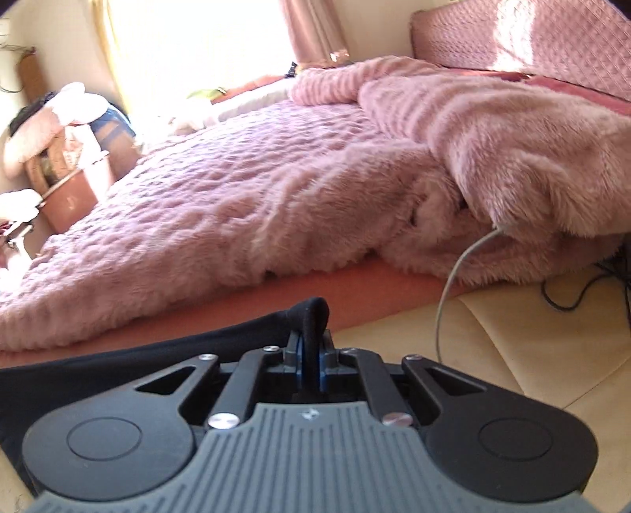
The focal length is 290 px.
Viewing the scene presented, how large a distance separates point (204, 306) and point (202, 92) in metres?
2.18

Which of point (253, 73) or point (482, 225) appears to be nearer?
point (482, 225)

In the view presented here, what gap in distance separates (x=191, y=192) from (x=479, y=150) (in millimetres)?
560

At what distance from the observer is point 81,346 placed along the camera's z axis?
349 millimetres

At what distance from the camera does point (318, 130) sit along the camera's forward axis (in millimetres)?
750

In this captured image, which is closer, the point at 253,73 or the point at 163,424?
the point at 163,424

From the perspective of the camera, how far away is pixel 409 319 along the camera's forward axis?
26.8 centimetres

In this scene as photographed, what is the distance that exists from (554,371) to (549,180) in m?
0.15

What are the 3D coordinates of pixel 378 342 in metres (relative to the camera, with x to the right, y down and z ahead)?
(0.058, 0.069, 0.257)

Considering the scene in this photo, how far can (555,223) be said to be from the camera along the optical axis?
0.17 m

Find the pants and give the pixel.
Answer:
[118,367]

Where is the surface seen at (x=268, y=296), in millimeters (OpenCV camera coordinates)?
(-51, 36, 336)

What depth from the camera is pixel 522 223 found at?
6.87 inches

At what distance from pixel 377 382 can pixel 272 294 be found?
10.73 inches

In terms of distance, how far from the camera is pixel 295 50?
1610mm

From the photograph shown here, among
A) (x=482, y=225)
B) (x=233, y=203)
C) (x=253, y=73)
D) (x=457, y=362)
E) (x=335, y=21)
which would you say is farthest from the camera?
(x=253, y=73)

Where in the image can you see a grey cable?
(451, 276)

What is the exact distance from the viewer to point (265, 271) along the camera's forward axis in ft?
1.10

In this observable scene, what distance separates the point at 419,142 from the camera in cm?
29.6
